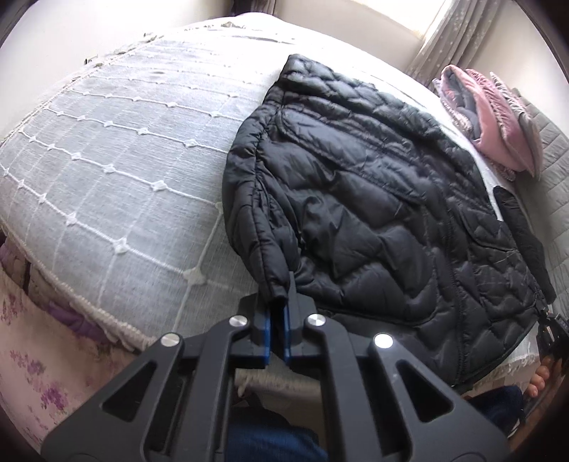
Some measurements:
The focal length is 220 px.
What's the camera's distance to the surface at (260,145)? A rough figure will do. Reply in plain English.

The camera depth at the surface at (260,145) is 205 millimetres.

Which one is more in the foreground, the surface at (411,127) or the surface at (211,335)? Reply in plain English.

Depth-wise, of the surface at (411,127) and the surface at (211,335), the nearer is the surface at (211,335).

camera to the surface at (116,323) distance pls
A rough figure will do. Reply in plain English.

Along the camera's viewing axis, the surface at (116,323) is 118 millimetres out.

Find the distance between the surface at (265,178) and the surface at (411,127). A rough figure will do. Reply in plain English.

The vector from the surface at (265,178) to the surface at (411,127) has a length of 357 millimetres.

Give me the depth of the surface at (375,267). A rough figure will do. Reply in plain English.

The surface at (375,267) is at a depth of 173 millimetres.

